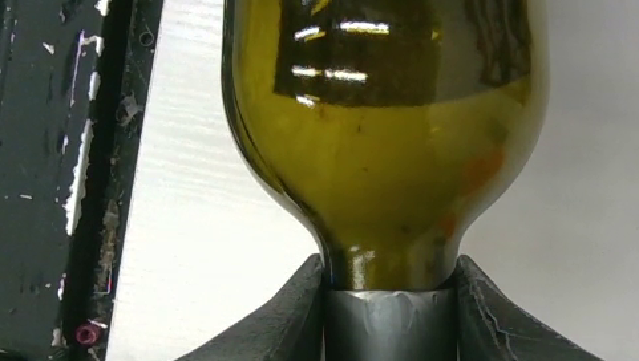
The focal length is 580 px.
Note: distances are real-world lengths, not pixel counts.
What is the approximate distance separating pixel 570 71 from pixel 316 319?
0.531ft

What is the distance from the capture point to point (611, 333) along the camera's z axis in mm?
206

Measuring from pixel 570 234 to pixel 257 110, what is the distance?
150 millimetres

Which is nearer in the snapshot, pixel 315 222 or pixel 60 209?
pixel 315 222

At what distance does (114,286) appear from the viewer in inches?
9.79

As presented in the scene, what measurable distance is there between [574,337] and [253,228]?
5.27 inches

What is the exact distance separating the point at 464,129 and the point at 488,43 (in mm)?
17

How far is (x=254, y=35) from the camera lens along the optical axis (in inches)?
4.48

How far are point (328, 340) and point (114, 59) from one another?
0.595ft

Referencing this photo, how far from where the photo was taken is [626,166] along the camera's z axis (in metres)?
0.21

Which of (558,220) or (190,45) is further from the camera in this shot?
(190,45)

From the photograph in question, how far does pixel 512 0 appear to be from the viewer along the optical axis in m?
0.11

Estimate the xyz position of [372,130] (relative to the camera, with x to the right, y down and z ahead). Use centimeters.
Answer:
(1.0, -0.9, 10.5)

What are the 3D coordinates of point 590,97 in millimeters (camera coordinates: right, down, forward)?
(107, -33, 214)

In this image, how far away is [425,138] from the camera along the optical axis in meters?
0.10

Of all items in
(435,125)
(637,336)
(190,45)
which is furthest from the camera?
(190,45)

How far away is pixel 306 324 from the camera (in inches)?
3.93

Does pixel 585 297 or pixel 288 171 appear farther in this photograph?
pixel 585 297

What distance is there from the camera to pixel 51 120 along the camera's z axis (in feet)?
0.83

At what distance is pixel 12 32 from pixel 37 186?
0.214 feet

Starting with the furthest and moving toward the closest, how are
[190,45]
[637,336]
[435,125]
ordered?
[190,45]
[637,336]
[435,125]

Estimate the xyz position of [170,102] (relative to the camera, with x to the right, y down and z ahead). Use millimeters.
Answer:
(-59, -31, 246)

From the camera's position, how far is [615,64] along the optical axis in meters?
0.21
